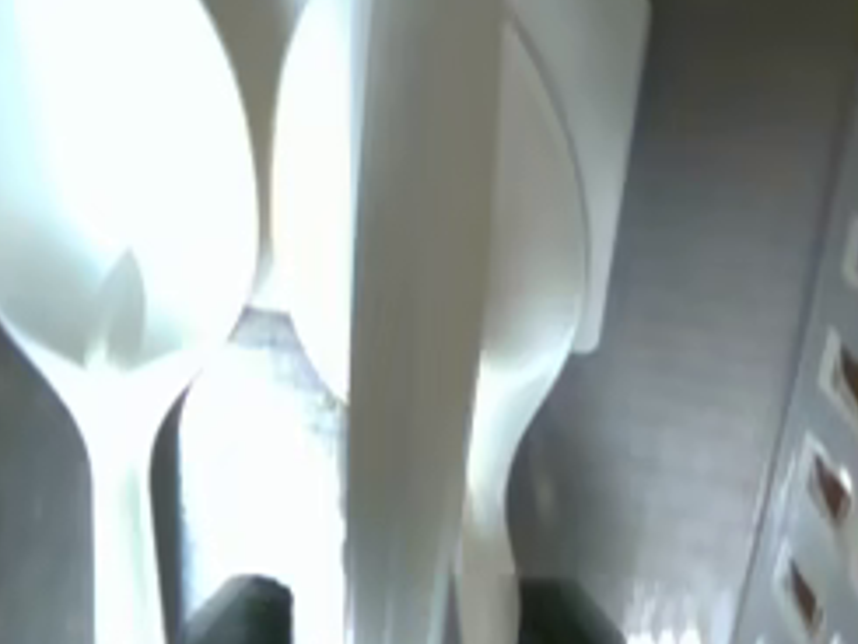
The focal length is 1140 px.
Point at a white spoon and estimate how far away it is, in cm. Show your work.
Pixel: (99, 134)
Edges: (0, 324), (251, 274)
Apparent size = √((251 - 0)² + (324 - 274)²) = 256 px
True size ≈ 3.2 cm
Depth = focal length · true size / apparent size = 1140 · 3.2 / 256 = 14.2 cm
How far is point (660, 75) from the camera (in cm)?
13.6
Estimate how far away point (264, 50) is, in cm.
14.0
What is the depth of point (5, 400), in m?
0.156
